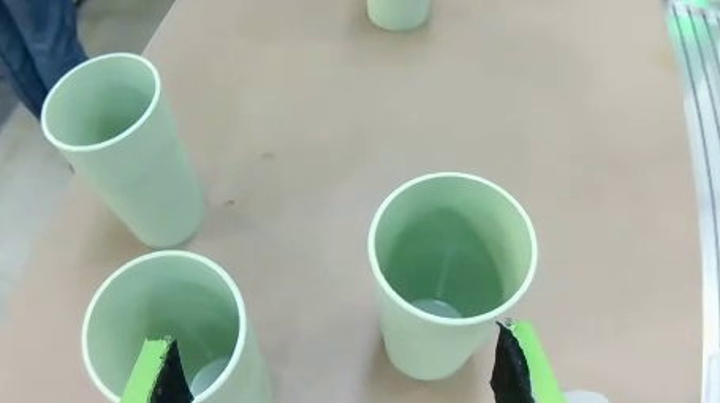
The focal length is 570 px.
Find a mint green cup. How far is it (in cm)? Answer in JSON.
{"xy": [108, 117], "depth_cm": 43.4}
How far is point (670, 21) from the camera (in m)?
0.75
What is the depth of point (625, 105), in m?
0.51
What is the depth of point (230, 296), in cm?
30.1
